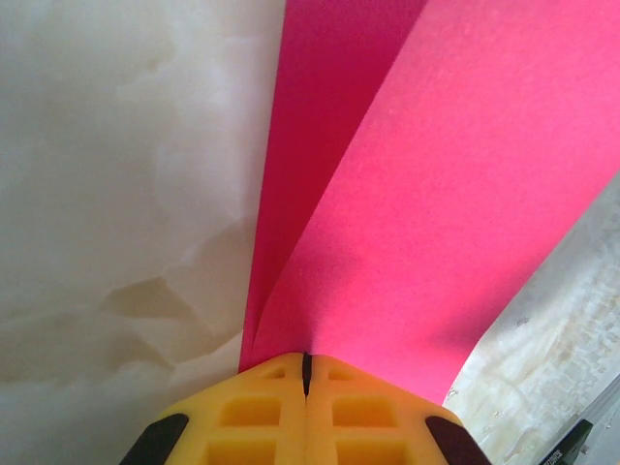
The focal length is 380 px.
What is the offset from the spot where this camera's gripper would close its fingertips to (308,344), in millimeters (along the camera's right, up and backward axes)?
(0, 8, 2)

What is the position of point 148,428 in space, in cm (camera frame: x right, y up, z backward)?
(-2.5, -3.1, -6.0)

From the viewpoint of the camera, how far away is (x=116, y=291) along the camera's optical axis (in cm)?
6.1

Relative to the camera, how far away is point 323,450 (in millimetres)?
55

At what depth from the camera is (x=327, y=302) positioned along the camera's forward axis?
0.289ft

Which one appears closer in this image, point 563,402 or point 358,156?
point 358,156

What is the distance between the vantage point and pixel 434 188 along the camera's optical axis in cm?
9.2

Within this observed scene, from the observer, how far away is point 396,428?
0.199 feet

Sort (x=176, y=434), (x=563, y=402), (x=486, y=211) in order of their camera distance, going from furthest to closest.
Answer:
(x=563, y=402) > (x=486, y=211) > (x=176, y=434)

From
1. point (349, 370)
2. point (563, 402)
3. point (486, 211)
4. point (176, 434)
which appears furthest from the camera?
point (563, 402)

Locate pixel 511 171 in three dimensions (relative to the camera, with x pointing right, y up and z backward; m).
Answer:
(0.058, 0.018, -0.106)

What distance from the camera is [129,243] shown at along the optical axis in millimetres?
59

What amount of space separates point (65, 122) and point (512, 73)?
9.0 centimetres

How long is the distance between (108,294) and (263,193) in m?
0.031

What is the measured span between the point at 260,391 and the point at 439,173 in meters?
0.063

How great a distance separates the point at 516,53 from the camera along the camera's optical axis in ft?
0.276

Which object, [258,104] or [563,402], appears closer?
[258,104]

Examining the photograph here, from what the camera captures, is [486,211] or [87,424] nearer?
[87,424]

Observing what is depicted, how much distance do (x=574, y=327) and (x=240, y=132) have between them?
0.901ft

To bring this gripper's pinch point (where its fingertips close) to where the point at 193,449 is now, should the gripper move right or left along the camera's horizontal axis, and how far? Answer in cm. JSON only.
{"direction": "left", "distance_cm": 1.7}

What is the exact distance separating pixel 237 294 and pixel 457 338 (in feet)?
0.314

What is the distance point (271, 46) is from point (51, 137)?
0.113ft

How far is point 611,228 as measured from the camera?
0.696 ft

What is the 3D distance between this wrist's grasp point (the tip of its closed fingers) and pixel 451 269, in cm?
5.3

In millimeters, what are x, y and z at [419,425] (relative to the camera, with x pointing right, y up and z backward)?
(19, -31, -61)

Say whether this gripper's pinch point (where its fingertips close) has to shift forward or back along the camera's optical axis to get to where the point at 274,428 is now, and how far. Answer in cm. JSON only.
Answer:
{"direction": "back", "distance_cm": 3.3}

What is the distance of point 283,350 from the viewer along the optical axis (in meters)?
0.088
